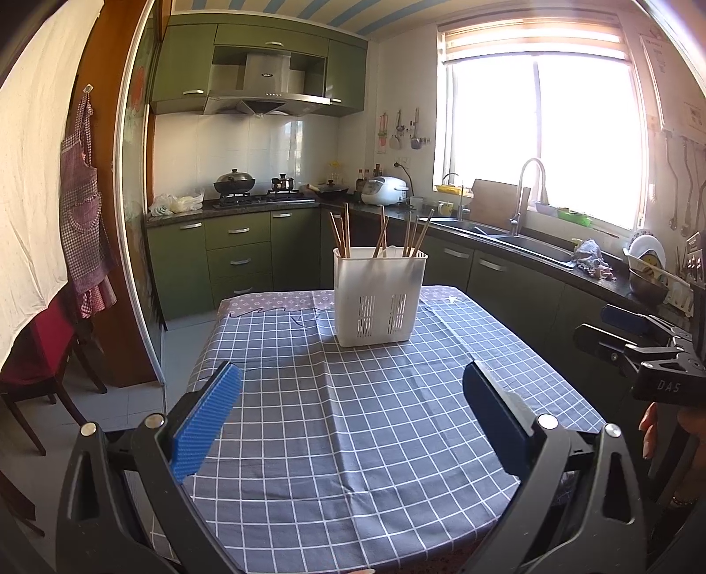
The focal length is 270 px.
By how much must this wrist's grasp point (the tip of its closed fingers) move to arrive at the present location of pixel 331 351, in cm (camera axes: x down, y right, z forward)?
(6.8, -3.2, 31.1)

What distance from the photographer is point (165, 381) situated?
117.5 centimetres

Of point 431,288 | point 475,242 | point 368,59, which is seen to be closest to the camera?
point 431,288

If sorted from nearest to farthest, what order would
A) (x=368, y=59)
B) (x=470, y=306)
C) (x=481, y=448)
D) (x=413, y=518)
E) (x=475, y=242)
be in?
(x=413, y=518) → (x=481, y=448) → (x=470, y=306) → (x=475, y=242) → (x=368, y=59)

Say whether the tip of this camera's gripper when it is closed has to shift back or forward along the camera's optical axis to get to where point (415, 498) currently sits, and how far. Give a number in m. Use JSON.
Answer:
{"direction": "forward", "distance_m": 0.076}

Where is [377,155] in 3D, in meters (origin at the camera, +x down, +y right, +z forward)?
(-1.131, 0.229, 2.100)

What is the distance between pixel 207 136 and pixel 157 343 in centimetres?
162.0

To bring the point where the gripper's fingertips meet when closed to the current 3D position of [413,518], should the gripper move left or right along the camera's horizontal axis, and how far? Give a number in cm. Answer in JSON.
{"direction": "right", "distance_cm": 6.0}

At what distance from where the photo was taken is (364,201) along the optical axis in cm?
187.6

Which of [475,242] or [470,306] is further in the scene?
[475,242]

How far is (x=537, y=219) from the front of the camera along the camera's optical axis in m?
1.190

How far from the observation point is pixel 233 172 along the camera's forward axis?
1723 mm

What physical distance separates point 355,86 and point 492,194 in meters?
1.510

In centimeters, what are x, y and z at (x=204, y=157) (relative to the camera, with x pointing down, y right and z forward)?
(-106.2, -117.9, 178.1)

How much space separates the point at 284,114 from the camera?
199.2cm

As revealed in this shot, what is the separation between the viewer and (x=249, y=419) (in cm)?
29.4

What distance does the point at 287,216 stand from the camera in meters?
1.847

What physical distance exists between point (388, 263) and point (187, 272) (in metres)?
1.646

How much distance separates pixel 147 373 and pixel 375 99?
8.572 ft

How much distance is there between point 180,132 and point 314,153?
125.1cm

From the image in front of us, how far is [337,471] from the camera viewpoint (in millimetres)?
239

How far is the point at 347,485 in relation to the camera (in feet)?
0.730

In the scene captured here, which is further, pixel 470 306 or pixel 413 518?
pixel 470 306

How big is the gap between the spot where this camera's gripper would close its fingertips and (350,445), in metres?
0.201

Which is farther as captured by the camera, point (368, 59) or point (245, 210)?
point (368, 59)

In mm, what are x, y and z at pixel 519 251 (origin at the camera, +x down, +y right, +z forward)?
(-142, 623, 859)

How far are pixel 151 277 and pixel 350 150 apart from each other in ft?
6.455
